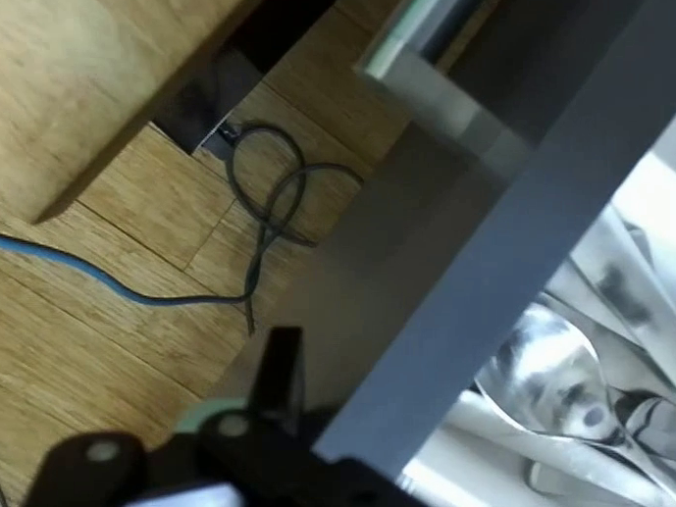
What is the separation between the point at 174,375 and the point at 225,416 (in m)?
0.97

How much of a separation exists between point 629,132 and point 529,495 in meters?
0.18

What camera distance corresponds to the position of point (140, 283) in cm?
101.0

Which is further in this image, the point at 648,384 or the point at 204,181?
the point at 204,181

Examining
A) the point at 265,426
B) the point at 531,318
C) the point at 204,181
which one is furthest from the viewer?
the point at 204,181

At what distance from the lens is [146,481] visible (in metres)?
0.11

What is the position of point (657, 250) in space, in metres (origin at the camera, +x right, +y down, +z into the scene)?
(0.114, -0.001, 0.254)

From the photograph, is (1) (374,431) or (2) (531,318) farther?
(2) (531,318)

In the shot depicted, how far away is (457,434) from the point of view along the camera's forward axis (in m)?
0.26

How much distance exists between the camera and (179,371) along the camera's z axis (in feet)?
3.42

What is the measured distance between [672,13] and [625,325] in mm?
159

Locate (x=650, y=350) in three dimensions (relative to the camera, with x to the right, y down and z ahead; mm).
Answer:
(113, 35, 256)

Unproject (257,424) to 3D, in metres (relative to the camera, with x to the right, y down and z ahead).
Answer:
(-0.013, 0.027, 0.115)

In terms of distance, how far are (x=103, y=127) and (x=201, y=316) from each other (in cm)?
85.0

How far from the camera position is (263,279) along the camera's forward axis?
101.5 centimetres

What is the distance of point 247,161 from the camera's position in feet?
3.23

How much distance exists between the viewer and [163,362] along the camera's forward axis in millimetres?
1038

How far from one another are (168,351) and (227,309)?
0.343 ft

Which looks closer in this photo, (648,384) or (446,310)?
(446,310)

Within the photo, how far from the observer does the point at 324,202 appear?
3.305ft

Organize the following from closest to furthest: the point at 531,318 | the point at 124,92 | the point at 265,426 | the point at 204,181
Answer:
the point at 265,426, the point at 124,92, the point at 531,318, the point at 204,181

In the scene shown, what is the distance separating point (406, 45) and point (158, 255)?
88.5cm

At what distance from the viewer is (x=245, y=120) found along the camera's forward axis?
97.6 cm
